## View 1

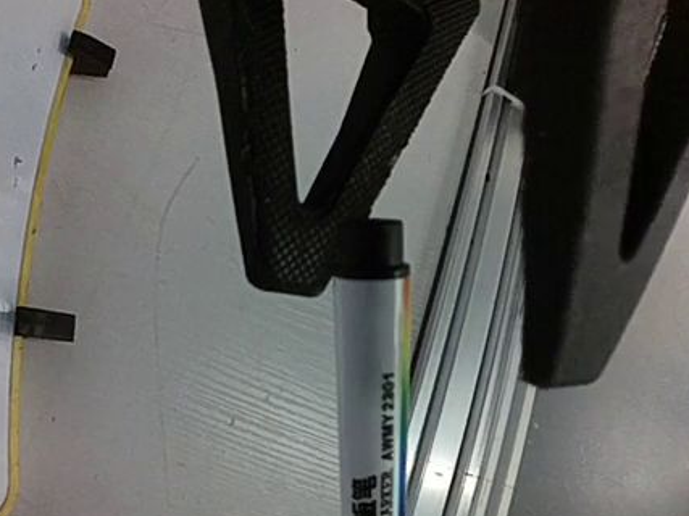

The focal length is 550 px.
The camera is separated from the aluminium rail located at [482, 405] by 13.0 inches.
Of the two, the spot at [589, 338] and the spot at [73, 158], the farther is the spot at [73, 158].
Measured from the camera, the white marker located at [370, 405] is 2.9 inches away.
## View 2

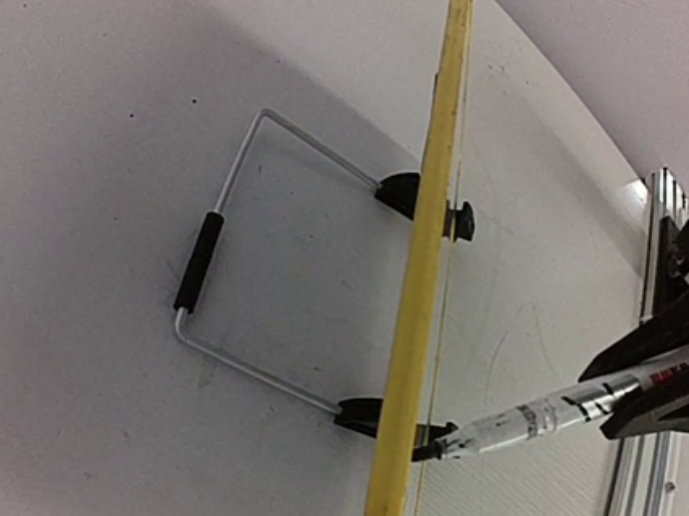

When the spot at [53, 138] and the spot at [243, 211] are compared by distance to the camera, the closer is the spot at [53, 138].
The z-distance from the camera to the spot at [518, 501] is 13.1 inches.
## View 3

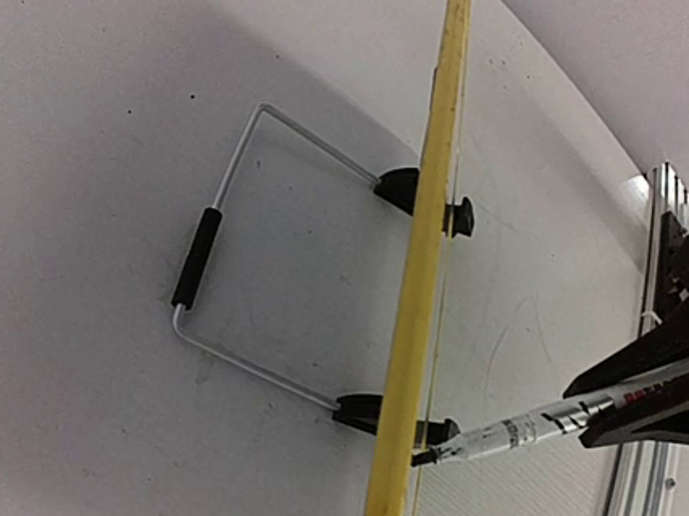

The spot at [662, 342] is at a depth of 6.2 inches.
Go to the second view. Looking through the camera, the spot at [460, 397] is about 13.4 inches away.
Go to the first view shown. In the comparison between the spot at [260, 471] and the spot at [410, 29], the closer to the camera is the spot at [410, 29].
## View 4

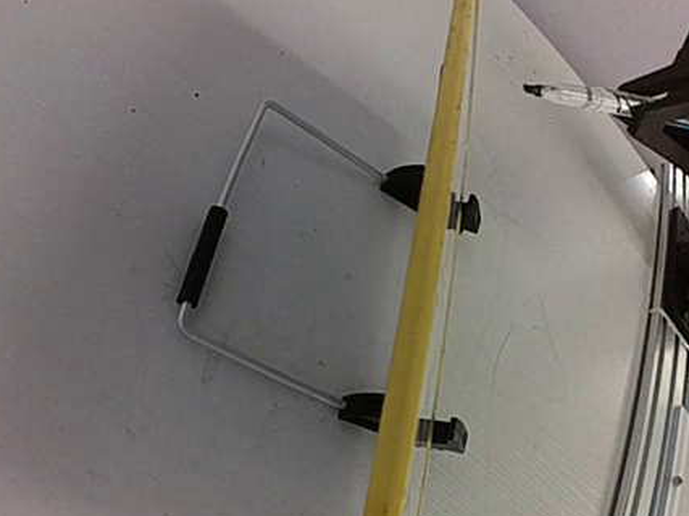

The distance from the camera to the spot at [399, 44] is 17.6 inches.
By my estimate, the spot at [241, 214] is 11.8 inches from the camera.
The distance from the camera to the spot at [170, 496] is 8.7 inches.
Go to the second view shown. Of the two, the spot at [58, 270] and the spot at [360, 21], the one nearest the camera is the spot at [58, 270].
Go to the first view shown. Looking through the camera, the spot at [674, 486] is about 15.7 inches away.
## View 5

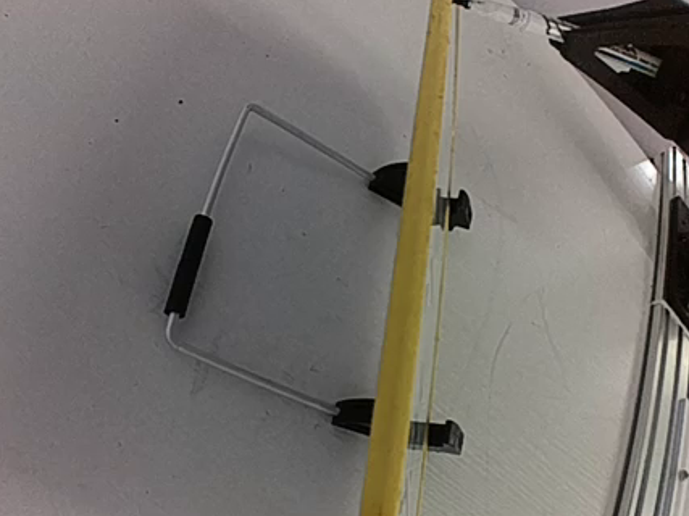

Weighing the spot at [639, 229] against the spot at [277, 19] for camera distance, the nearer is the spot at [277, 19].
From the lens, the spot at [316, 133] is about 14.1 inches away.
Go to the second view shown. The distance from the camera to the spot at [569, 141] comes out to 23.1 inches.
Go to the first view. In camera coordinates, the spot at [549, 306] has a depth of 2.2 inches.
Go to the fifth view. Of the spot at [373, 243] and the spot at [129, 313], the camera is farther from the spot at [373, 243].
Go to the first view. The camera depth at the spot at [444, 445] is 12.3 inches.
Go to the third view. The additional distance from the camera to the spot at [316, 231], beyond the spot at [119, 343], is 3.5 inches.
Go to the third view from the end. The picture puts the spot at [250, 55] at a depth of 14.0 inches.
